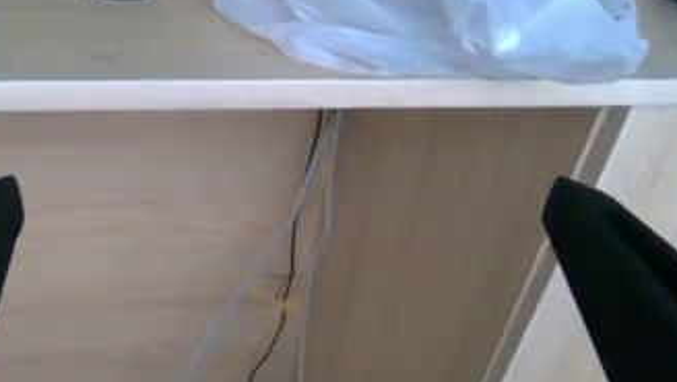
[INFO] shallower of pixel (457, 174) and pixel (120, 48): pixel (120, 48)
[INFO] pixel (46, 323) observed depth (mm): 1029
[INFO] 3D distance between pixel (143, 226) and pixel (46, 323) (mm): 252
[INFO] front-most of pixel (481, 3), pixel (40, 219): pixel (481, 3)
